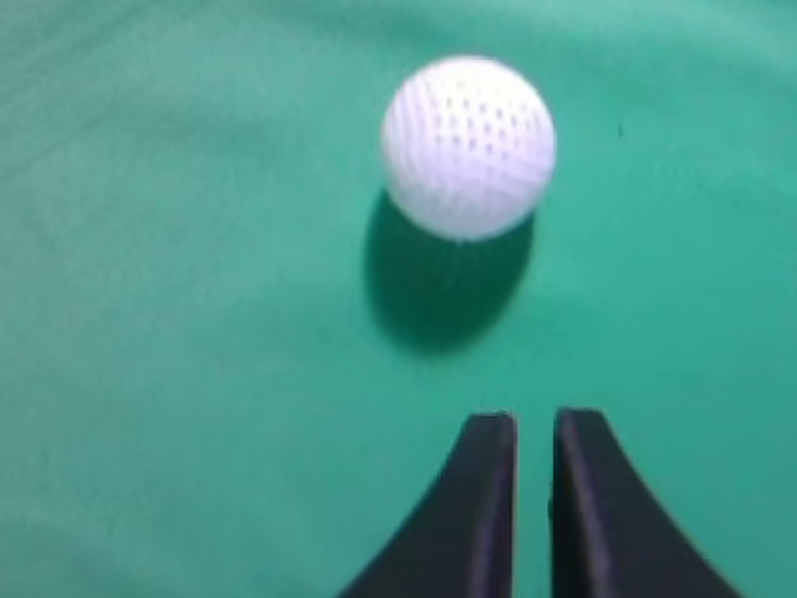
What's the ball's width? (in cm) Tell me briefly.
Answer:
In reality, the ball is 3.8 cm wide.
